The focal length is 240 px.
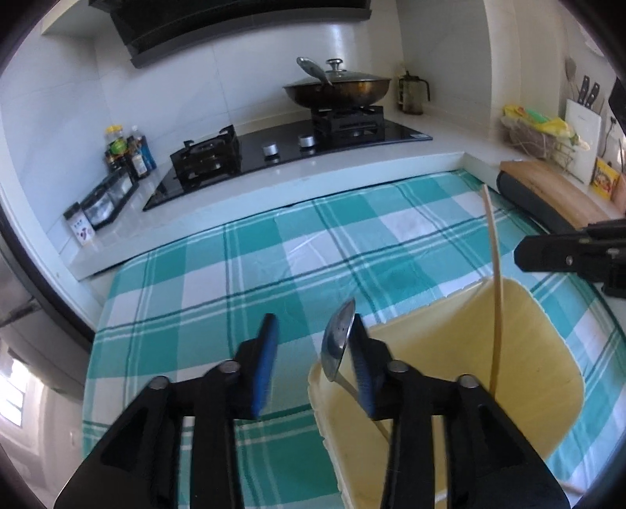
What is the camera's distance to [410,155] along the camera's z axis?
460 mm

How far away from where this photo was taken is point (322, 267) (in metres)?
0.340

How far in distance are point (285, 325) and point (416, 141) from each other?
54.7cm

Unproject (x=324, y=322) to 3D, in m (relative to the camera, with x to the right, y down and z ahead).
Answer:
(0.016, 0.073, 0.276)

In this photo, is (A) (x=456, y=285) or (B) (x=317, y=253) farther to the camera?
(B) (x=317, y=253)

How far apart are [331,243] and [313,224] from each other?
57 mm

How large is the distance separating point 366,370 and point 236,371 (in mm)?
46

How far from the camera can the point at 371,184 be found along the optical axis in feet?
1.547

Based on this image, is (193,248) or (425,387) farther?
(193,248)

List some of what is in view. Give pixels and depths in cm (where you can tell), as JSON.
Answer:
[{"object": "metal spoon", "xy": [337, 345], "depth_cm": 9.6}, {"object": "wooden chopstick", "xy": [499, 307]}, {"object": "black hob", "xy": [282, 153], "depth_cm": 53.6}, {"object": "pale yellow holder", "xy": [548, 352]}, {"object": "lidded wok", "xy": [339, 90], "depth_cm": 48.6}]

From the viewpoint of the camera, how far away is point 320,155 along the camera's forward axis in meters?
0.505

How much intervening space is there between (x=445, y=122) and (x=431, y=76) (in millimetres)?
213

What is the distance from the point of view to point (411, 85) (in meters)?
0.727

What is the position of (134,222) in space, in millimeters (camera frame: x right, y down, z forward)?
(-401, -83, 440)

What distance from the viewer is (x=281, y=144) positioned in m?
0.597

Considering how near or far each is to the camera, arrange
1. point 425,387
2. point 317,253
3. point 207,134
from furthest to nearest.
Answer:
point 207,134 > point 317,253 > point 425,387

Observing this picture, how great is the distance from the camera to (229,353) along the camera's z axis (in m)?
0.259

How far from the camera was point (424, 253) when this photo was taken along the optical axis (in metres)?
0.329
